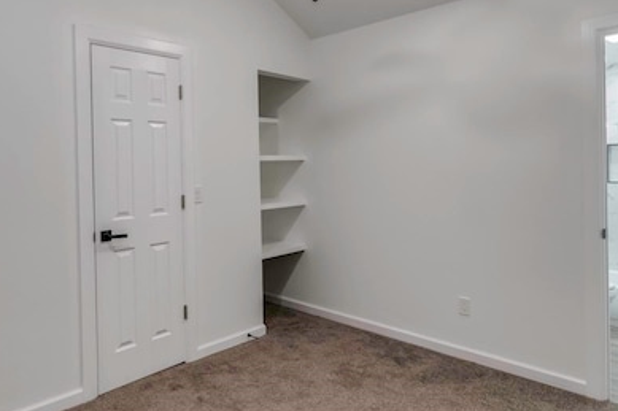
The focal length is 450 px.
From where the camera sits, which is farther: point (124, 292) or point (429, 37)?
point (429, 37)

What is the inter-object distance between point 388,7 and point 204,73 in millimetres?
1478

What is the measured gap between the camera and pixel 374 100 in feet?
12.0

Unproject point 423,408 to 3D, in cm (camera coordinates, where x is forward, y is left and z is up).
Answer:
(270, -62, -113)

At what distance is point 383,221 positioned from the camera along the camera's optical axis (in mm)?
3728

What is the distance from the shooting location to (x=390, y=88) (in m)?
3.56

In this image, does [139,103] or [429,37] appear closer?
[139,103]

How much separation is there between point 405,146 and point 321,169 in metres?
0.85

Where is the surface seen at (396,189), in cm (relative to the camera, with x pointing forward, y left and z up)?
(362, -67, 14)

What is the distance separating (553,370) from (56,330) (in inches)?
117

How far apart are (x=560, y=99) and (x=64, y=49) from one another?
293 centimetres

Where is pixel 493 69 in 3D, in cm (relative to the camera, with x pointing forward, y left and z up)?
(306, -120, 91)

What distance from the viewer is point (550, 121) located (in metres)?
2.88

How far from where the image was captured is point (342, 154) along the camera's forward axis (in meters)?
3.92

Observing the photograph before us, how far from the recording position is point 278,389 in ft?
9.41

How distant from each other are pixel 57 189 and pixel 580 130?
3024 mm

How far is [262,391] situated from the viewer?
2.84 m

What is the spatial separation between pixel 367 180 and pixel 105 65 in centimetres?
218

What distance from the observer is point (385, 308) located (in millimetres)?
3792

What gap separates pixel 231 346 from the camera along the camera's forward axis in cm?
347

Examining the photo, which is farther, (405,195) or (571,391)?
(405,195)
